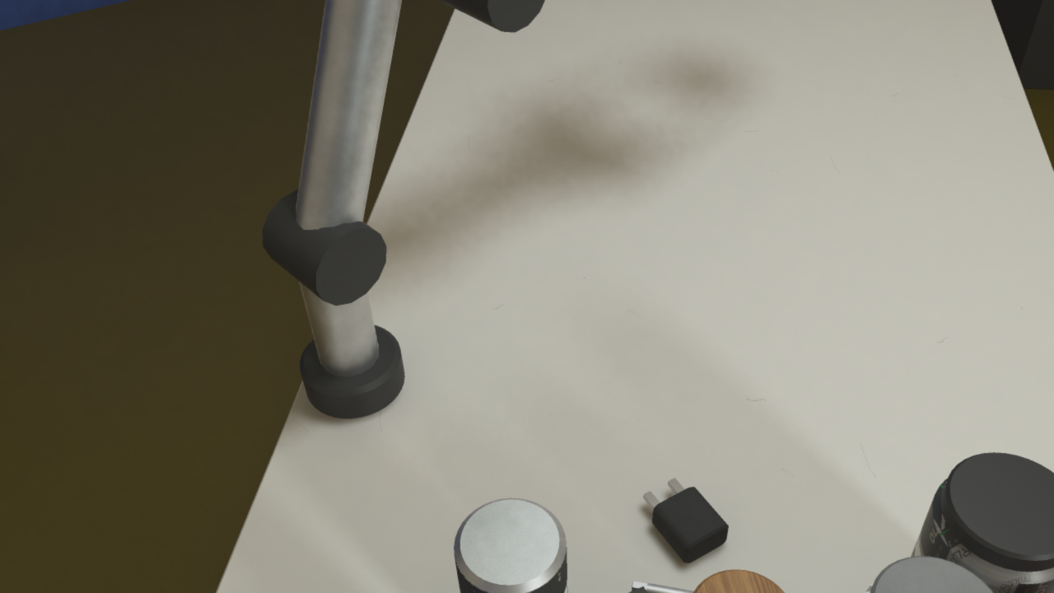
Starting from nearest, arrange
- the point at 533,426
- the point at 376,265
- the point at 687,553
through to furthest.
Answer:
the point at 687,553
the point at 376,265
the point at 533,426

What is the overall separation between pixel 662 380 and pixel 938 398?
219 mm

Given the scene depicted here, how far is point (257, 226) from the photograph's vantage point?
2.242 meters

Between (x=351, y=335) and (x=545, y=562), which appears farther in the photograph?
(x=351, y=335)

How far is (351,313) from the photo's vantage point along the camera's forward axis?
0.776 m

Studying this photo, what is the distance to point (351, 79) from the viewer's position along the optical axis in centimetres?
67.4

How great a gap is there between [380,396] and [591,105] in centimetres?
47.8

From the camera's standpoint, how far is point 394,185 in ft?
3.468

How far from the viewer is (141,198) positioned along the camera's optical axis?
2.333 metres

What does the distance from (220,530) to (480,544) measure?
1.196m

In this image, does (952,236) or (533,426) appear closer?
(533,426)

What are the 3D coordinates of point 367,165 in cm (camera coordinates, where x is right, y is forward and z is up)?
(-11.1, 71.5, 9.1)

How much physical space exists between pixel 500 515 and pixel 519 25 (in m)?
0.367

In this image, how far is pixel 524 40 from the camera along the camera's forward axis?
1.260m

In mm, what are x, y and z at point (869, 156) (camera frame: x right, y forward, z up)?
(352, 1061, 145)

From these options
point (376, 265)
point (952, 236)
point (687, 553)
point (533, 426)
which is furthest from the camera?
point (952, 236)

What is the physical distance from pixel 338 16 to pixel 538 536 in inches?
13.70

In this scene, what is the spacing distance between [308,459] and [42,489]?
45.85 inches

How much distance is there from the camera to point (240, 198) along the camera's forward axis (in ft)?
7.612

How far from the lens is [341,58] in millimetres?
667

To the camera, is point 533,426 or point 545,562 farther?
point 533,426

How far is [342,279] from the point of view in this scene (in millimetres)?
737

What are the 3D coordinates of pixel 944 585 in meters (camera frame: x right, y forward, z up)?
(0.221, 0.545, -0.153)
